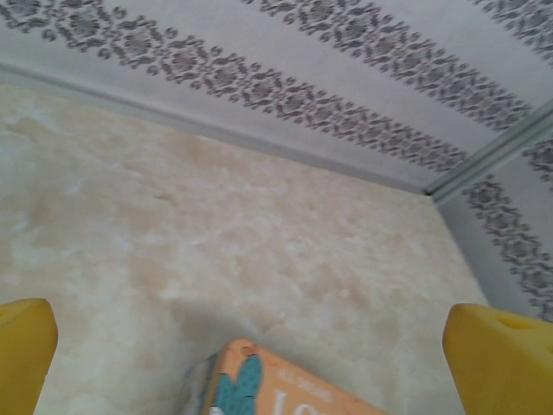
From the fingertips, the distance to the orange picture tin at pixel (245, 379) comes to twenty-two centimetres.
